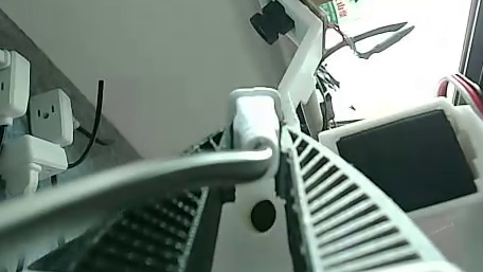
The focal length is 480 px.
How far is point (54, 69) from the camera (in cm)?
49.6
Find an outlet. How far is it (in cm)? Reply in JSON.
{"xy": [52, 121], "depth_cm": 39.5}
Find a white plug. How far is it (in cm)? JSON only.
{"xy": [31, 158], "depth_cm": 32.8}
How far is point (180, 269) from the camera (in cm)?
8.4
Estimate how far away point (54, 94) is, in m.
0.408
